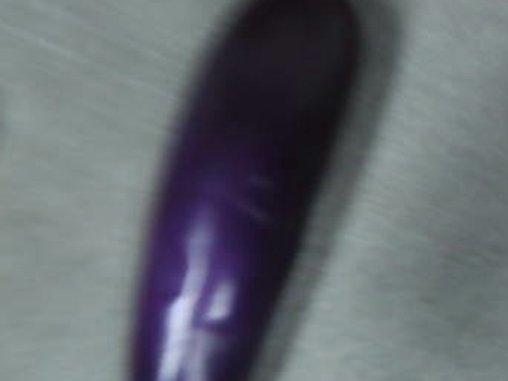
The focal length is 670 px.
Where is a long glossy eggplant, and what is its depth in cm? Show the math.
Pixel: (230, 252)
Edge pixels: (150, 225), (290, 273)
Apparent size = √((290 − 150)² + (273 − 225)²) = 148 px
Physical size ≈ 4.6 cm
Distance = focal length × physical size / apparent size = 670 × 4.6 / 148 = 20.8 cm
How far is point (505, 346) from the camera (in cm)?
21.4
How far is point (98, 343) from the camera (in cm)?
25.5
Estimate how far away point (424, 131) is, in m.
0.220
